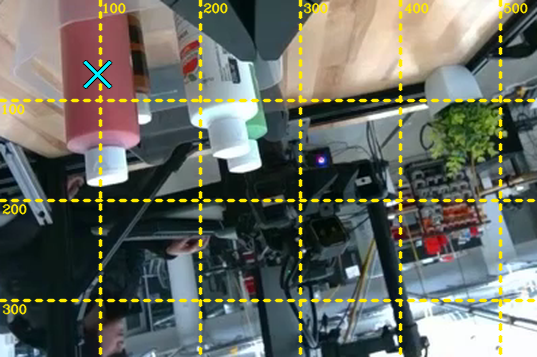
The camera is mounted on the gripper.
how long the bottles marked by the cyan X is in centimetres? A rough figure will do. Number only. 13
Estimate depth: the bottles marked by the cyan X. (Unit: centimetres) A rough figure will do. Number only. 31
